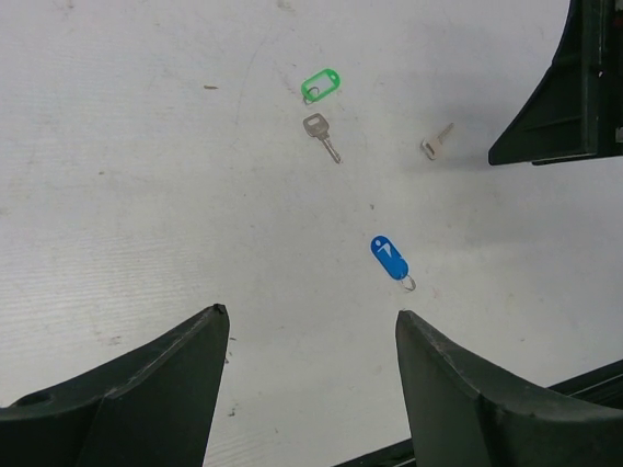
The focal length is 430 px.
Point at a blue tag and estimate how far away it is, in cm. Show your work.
Pixel: (383, 249)
Opposite edges: (374, 238), (404, 277)
Size in the image = sqrt((404 - 374)**2 + (277 - 238)**2) = 49 px
Actual size ~ 4.8 cm
Distance from the camera = focal length * actual size / size in the image = 430 * 4.8 / 49 = 42.1 cm
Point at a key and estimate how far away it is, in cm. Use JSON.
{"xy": [315, 125], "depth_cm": 41.6}
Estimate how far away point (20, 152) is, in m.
0.313
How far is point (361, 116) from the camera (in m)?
0.440
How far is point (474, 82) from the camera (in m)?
0.516
